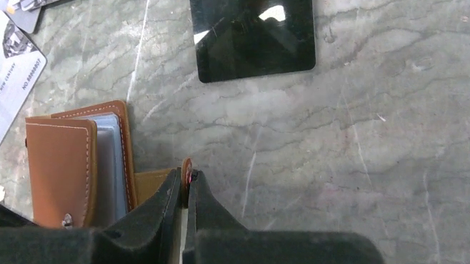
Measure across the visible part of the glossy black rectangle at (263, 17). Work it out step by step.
Actual size ≈ 5.3 cm
Edges: (192, 25), (312, 13)
Apparent size = √((312 − 192)² + (25 − 13)²) = 121 px
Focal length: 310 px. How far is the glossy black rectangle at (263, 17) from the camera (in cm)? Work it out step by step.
Distance from the camera = focal length × actual size / apparent size = 310 × 5.3 / 121 = 13.6 cm
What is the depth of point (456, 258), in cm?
11.1
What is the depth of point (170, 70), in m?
0.16
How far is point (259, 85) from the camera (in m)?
0.14
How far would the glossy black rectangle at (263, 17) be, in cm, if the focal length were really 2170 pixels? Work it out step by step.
Distance from the camera = focal length × actual size / apparent size = 2170 × 5.3 / 121 = 95.0 cm
